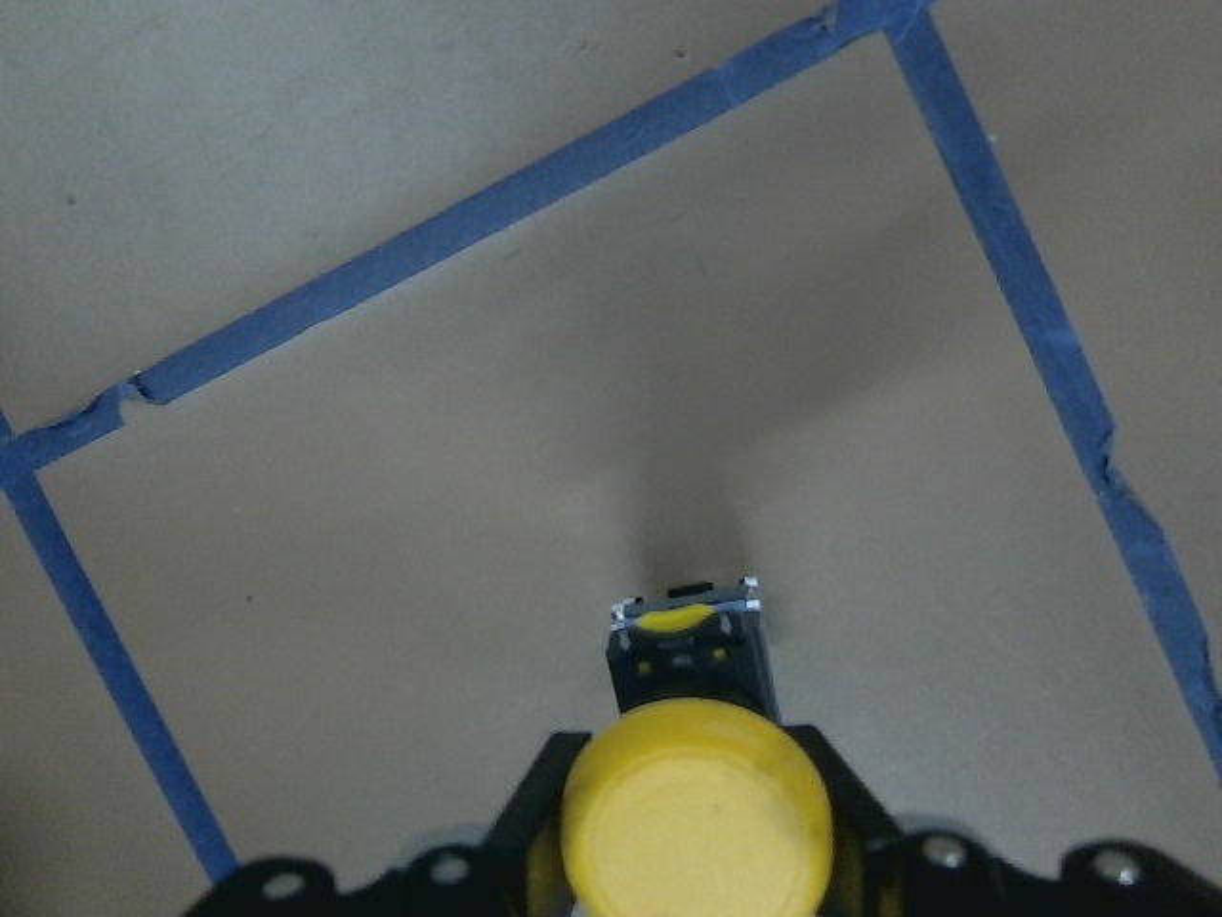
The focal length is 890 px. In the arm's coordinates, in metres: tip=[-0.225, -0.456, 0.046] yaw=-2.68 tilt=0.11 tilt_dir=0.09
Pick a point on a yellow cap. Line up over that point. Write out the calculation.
Yellow cap: at (705, 820)
Spot straight below the gripper: (681, 781)
Gap right in the image ≈ 0.005 m
Gap up in the image ≈ 0.004 m
Image right, in the arm's axes = (cos(yaw), sin(yaw)) = (cos(-2.68), sin(-2.68)) = (-0.895, -0.445)
Image up, in the arm's axes = (-sin(yaw), cos(yaw)) = (0.445, -0.895)
Move = gap right × image right + gap up × image up = 0.005 × (-0.895, -0.445) + 0.004 × (0.445, -0.895) = (-0.003, -0.006) m
Target = tip + move = (-0.225, -0.456) + (-0.003, -0.006) = (-0.228, -0.462) m
Length of the move = √((-0.003)² + (-0.006)²) = 0.007 m
Lined up before the move (within 0.02 m)? 0.007 < 0.02, so yes
